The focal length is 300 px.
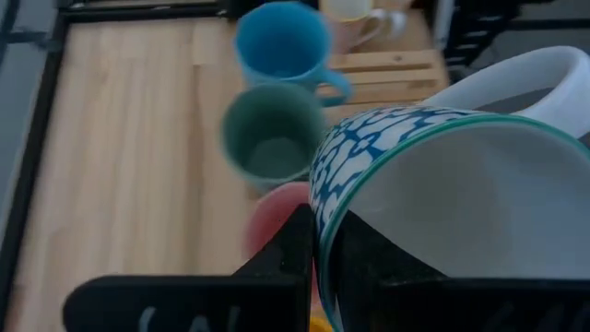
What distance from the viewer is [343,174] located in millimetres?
85

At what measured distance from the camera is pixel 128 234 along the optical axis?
18.44 inches

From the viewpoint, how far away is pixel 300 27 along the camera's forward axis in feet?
0.975

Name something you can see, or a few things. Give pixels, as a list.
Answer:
- pink mug [275, 219]

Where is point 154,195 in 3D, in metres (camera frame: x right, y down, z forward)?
(-0.236, 0.043, 0.491)

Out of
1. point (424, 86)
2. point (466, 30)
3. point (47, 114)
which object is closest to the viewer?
point (424, 86)

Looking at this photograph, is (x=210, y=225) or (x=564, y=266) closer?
(x=564, y=266)

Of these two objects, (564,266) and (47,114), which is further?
(47,114)

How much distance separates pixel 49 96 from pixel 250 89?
525mm

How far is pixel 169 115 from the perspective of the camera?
21.38 inches

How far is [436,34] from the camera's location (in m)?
0.579

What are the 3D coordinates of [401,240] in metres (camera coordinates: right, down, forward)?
(0.042, 0.028, 0.119)

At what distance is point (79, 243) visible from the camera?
0.462 metres

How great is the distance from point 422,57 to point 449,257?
1.137 feet

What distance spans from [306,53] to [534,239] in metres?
0.267

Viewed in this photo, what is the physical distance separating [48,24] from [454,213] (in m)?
0.796

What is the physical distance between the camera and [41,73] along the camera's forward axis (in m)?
0.552

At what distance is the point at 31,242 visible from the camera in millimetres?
461
